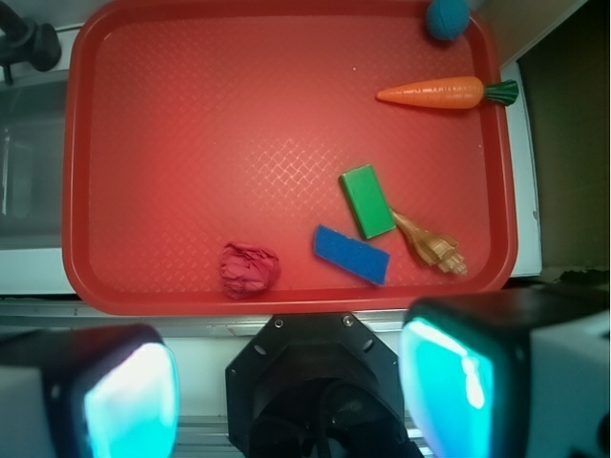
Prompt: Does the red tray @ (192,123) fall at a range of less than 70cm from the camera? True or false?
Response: True.

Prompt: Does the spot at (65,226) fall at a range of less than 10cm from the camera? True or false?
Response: False.

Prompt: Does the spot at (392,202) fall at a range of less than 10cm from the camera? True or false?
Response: False.

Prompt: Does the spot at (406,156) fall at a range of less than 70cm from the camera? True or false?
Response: True.

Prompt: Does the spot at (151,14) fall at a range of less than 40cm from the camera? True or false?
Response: True.

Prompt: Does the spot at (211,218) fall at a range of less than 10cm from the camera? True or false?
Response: False.

